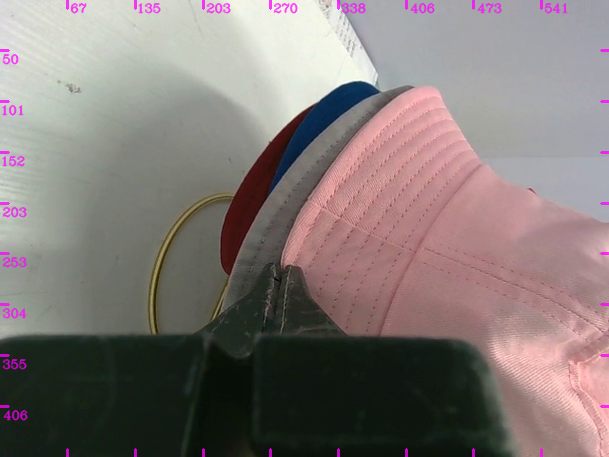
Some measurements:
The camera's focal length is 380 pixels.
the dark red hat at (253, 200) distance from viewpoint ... 0.17 metres.
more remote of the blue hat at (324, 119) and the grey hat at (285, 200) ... The blue hat.
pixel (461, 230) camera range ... 0.16 metres.
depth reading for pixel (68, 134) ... 0.18 metres.
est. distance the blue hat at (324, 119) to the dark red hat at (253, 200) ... 0.05 metres.
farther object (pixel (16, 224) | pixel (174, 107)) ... Pixel (174, 107).
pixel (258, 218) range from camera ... 0.14 metres.
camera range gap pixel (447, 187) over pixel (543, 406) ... 0.04 metres.
